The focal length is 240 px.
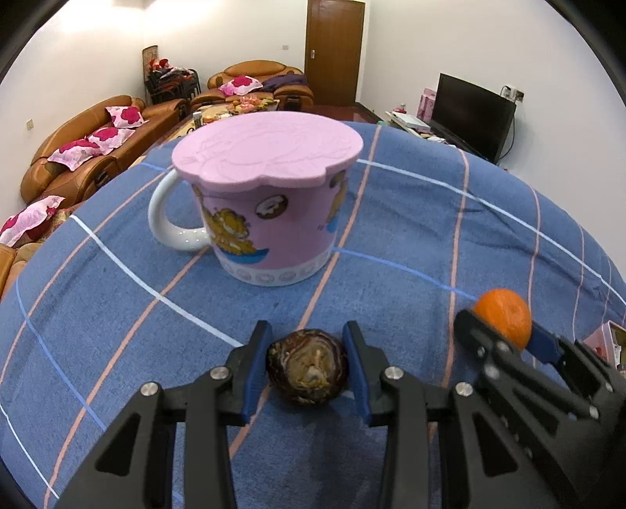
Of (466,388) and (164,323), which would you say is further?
(164,323)

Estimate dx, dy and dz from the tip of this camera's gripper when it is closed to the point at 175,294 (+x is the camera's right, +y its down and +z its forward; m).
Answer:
(-0.084, -0.018, 0.007)

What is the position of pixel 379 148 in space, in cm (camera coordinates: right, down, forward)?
(6.7, -10.9, 19.3)

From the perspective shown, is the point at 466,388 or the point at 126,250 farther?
the point at 126,250

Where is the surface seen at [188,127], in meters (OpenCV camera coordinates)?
(-0.795, -0.948, 1.276)

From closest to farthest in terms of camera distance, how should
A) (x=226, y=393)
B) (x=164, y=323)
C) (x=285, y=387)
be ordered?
(x=226, y=393) < (x=285, y=387) < (x=164, y=323)

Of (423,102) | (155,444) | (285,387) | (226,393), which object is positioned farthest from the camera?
(423,102)

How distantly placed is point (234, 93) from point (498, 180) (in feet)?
10.367

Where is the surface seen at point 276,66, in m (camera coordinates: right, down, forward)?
(-0.426, -2.902, 2.532)

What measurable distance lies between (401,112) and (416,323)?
2.278 meters

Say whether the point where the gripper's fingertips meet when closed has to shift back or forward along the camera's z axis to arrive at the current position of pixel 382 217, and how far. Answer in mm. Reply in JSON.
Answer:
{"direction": "forward", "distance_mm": 57}

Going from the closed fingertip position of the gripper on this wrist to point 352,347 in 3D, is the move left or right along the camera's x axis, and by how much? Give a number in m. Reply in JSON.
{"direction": "right", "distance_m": 0.020}

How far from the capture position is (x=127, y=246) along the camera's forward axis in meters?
0.145

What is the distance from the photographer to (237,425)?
6.5cm

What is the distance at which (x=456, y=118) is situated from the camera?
47.22 inches

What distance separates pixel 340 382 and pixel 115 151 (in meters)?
2.247

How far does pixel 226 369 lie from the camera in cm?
7.8

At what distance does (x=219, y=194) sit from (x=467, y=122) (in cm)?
177.3

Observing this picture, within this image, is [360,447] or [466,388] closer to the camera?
[466,388]

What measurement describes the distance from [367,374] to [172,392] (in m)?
0.071

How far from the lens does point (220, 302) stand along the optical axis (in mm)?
138

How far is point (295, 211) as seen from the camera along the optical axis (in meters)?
0.104

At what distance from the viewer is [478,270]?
155 mm

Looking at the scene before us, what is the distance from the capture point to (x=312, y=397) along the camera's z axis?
0.090 metres

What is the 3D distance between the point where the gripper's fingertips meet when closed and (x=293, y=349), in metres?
0.030

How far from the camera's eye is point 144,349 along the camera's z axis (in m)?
0.111

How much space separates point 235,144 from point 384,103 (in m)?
3.403
